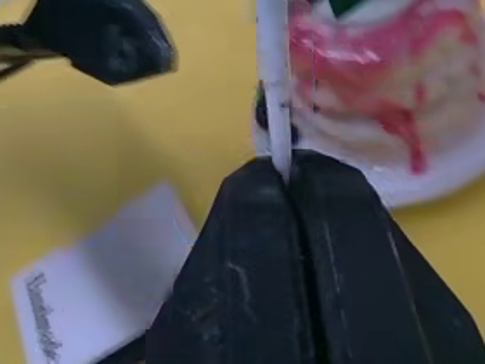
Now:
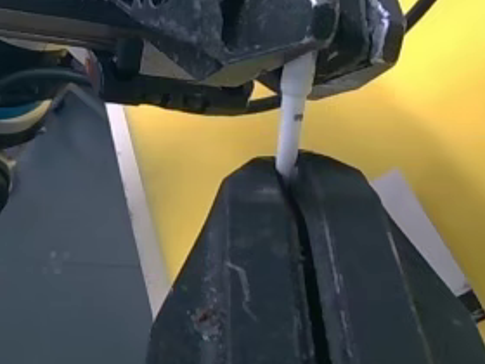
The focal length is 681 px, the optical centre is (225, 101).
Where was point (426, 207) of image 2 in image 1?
[192, 214]
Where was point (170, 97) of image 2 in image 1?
out of view
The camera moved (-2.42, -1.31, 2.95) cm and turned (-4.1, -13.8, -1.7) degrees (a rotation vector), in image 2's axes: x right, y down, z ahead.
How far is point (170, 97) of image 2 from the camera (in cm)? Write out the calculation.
In image 1: out of view, so can't triangulate
Estimated depth ~ 16.4 cm
